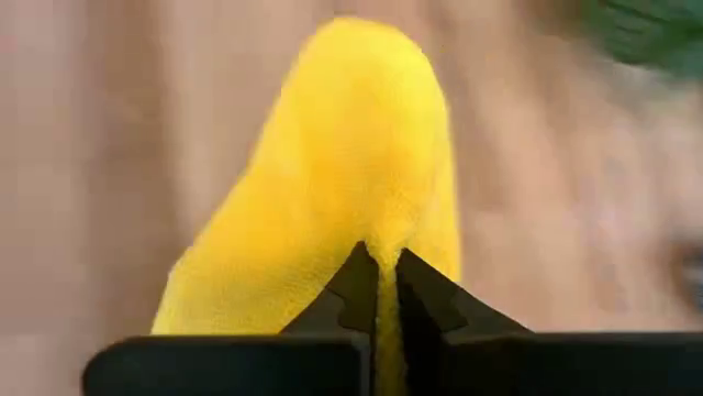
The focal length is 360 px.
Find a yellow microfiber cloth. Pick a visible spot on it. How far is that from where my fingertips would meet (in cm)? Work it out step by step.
Where the fingertips would meet: pixel (386, 260), depth ≈ 10.9 cm
Yellow microfiber cloth: pixel (345, 183), depth ≈ 12.7 cm
Forward = object depth - fingertip depth = 12.7 - 10.9 = 1.8 cm
Right of the fingertips ≈ -1.3 cm
Down from the fingertips ≈ -2.4 cm
Total distance = √(forward² + right² + down²) = √(1.8² + (-1.3)² + (-2.4)²) = 3.3 cm
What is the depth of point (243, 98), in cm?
14.1
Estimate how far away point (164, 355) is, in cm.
3.4
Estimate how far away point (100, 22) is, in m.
0.128
